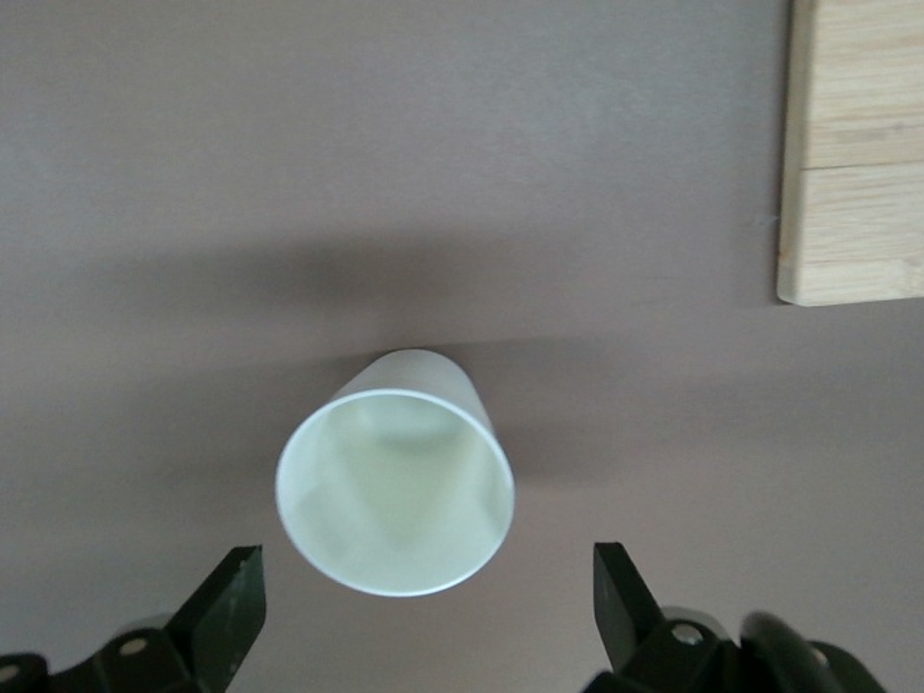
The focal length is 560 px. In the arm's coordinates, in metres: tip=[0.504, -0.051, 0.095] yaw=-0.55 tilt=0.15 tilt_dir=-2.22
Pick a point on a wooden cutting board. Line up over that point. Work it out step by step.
Wooden cutting board: at (852, 237)
Spot straight below the gripper: (442, 425)
Gap right in the image ≈ 0.166 m
Gap up in the image ≈ 0.084 m
Image right, in the arm's axes = (cos(yaw), sin(yaw)) = (cos(-0.55), sin(-0.55)) = (0.853, -0.523)
Image up, in the arm's axes = (-sin(yaw), cos(yaw)) = (0.523, 0.853)
Move = gap right * image right + gap up * image up = 0.166 * (0.853, -0.523) + 0.084 * (0.523, 0.853) = (0.186, -0.015) m
Goal = tip + move = (0.504, -0.051) + (0.186, -0.015) = (0.690, -0.066) m
Length of the move = sqrt(0.186^2 + (-0.015)^2) = 0.187 m
Lined up before moving (within 0.02 m)? 0.187 >= 0.02, so no
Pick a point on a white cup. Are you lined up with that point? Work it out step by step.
White cup: at (396, 480)
Spot straight below the gripper: (442, 425)
Gap right in the image ≈ -0.019 m
Gap up in the image ≈ -0.016 m
Image right, in the arm's axes = (cos(yaw), sin(yaw)) = (cos(-0.55), sin(-0.55)) = (0.853, -0.523)
Image up, in the arm's axes = (-sin(yaw), cos(yaw)) = (0.523, 0.853)
Move = gap right * image right + gap up * image up = -0.019 * (0.853, -0.523) + (-0.016) * (0.523, 0.853) = (-0.025, -0.004) m
Goal = tip + move = (0.504, -0.051) + (-0.025, -0.004) = (0.479, -0.055) m
Length of the move = sqrt((-0.025)^2 + (-0.004)^2) = 0.025 m
Lined up (within 0.02 m)? 0.025 >= 0.02, so no
